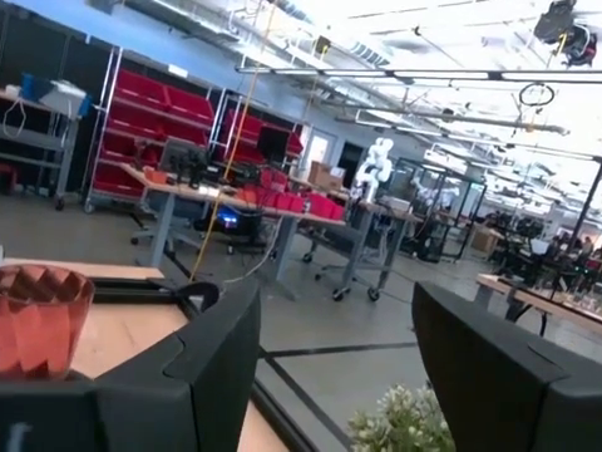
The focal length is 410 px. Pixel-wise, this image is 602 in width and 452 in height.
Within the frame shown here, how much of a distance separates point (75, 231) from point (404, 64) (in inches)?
151.59

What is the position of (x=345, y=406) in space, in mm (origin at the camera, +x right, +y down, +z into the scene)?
(235, 956, 2141)

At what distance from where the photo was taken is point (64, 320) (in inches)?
14.75

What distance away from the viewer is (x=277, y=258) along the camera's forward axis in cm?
365.9

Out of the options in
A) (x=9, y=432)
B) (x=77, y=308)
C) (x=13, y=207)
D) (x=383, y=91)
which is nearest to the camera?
(x=9, y=432)

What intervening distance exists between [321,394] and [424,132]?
12.665 feet

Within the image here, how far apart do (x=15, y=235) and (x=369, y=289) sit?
117.97 inches

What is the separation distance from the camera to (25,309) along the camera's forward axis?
1.141ft

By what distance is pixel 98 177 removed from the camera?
3.989 meters

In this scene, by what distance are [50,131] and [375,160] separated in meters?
3.052

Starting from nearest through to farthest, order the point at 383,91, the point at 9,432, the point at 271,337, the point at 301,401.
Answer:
the point at 9,432
the point at 301,401
the point at 271,337
the point at 383,91

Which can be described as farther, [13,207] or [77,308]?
[13,207]

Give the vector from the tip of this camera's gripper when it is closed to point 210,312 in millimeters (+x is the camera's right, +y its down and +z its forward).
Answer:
(-28, -1, -26)

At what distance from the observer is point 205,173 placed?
289.7 cm

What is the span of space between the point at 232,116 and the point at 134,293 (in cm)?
409.6

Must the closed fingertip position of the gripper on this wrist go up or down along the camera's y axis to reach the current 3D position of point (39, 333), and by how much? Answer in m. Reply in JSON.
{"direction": "down", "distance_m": 0.079}

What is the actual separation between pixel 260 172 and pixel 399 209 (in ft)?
4.450

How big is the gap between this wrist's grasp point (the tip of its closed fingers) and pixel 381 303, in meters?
3.944

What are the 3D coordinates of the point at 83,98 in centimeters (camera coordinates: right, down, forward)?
(-200.8, -117.4, 368.9)

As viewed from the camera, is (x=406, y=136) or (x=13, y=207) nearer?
(x=13, y=207)

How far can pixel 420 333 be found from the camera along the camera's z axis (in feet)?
0.327

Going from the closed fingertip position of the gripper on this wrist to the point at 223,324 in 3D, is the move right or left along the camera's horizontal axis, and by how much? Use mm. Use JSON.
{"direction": "left", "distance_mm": 24}

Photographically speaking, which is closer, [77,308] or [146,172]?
[77,308]

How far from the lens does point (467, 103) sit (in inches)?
191.13

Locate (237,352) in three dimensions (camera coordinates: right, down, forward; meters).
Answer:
(-0.013, 0.025, 0.079)

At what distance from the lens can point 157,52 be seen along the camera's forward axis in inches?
170.46

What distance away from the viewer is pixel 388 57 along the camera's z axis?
4636 mm
